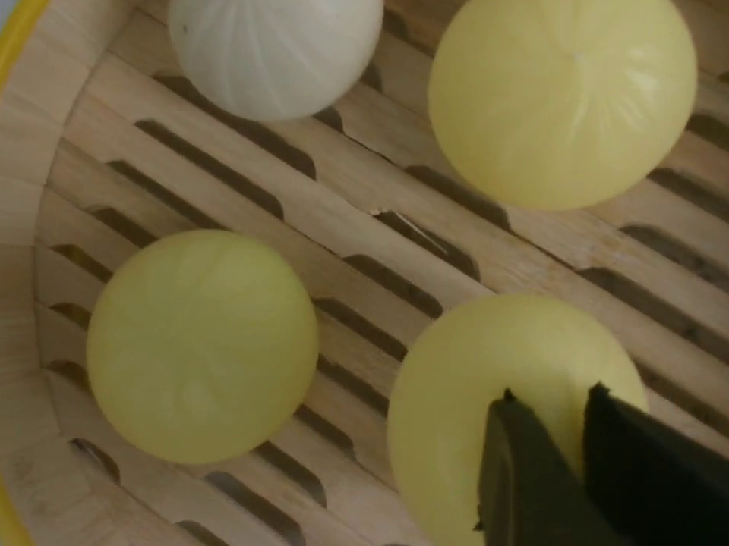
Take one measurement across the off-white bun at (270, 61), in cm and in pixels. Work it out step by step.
Physical size ≈ 4.6 cm
Edge pixels: (178, 61), (369, 61)
Size in pixels = 369 - 178 = 191 px
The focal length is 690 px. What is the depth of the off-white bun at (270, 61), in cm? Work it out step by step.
Depth = focal length · physical size / size in pixels = 690 · 4.6 / 191 = 16.6 cm
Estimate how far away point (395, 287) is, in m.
0.180
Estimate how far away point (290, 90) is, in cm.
16.4
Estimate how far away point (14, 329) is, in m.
0.182
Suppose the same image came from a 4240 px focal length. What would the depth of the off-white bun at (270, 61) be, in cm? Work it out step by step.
Depth = focal length · physical size / size in pixels = 4240 · 4.6 / 191 = 102.1 cm
